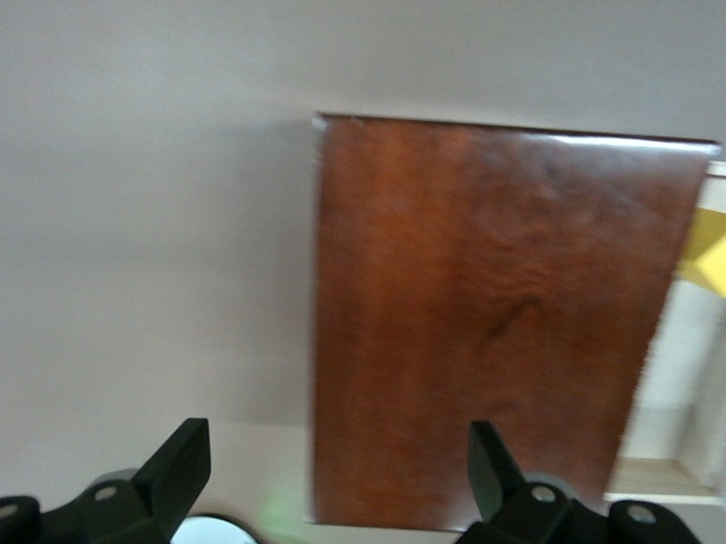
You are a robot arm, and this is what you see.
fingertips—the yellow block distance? Approximately 34.2cm.
